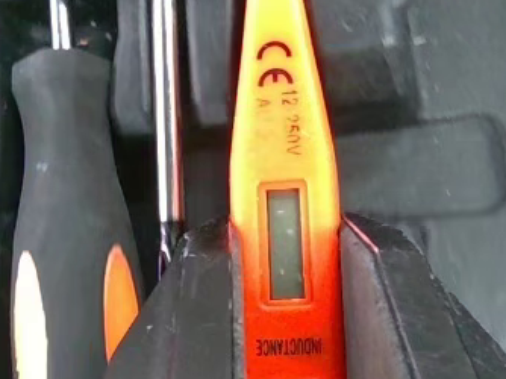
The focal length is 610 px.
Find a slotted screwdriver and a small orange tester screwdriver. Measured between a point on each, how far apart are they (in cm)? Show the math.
Slotted screwdriver: pixel (64, 294), depth ≈ 10.3 cm
Small orange tester screwdriver: pixel (284, 141), depth ≈ 9.6 cm
Offset across the image ≈ 4.5 cm
Depth offset = 10.3 - 9.6 = 0.7 cm
Distance = sqrt(offset across the image^2 + depth offset^2) = sqrt(4.5^2 + 0.7^2) = 4.6 cm
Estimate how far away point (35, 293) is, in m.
0.104
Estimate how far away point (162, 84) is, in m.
0.112
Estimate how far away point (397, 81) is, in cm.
10.6
